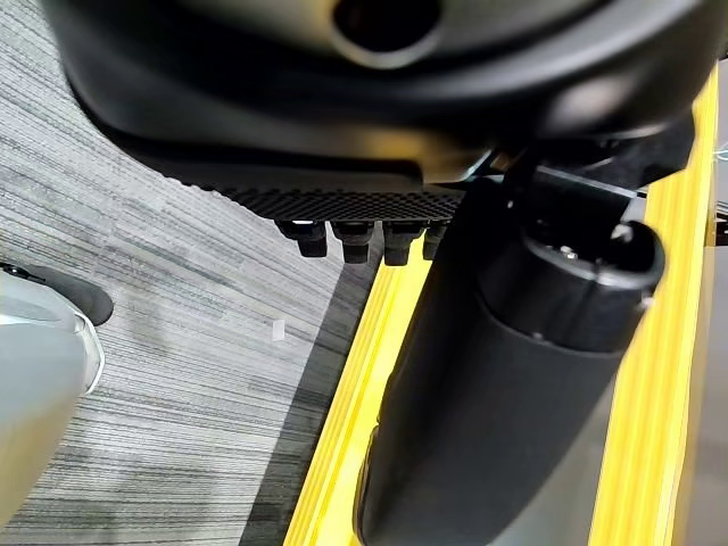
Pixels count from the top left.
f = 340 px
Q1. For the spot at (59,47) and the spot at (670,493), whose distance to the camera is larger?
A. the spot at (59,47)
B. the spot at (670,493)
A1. B. the spot at (670,493)

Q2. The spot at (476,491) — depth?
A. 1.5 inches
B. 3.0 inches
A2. B. 3.0 inches

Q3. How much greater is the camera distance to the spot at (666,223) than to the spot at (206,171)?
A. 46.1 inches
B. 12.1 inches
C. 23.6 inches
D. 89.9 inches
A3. B. 12.1 inches

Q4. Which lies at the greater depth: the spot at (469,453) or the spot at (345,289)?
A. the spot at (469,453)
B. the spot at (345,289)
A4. B. the spot at (345,289)

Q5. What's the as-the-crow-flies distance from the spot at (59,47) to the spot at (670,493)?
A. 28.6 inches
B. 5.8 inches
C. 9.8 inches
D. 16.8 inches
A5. D. 16.8 inches

